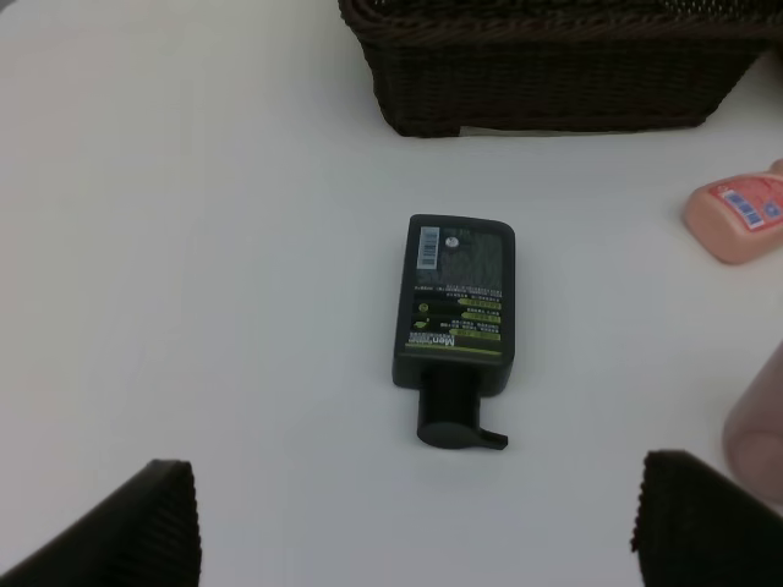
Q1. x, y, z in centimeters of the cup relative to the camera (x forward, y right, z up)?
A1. 36.0, 17.3, -5.9

